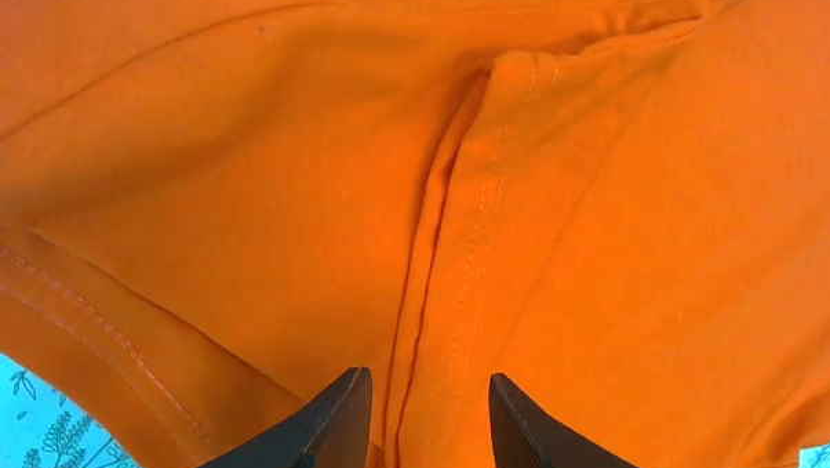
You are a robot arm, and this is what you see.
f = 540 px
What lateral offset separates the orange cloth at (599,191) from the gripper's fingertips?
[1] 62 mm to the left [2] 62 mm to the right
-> [2]
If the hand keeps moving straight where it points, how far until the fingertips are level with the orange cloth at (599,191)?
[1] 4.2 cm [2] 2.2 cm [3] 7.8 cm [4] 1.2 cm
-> [3]
